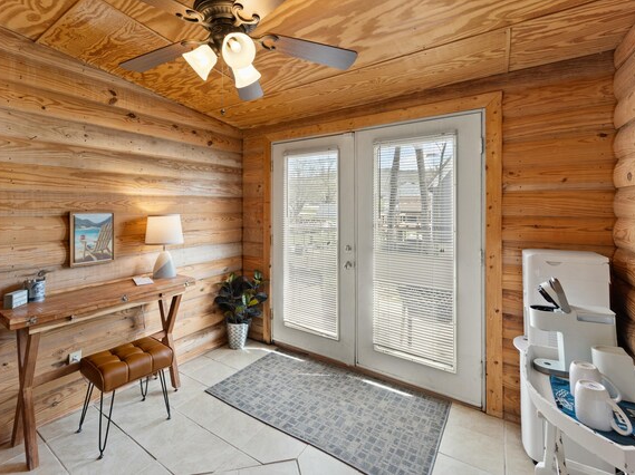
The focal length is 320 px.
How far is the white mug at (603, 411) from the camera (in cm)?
111.4
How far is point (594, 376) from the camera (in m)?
1.27
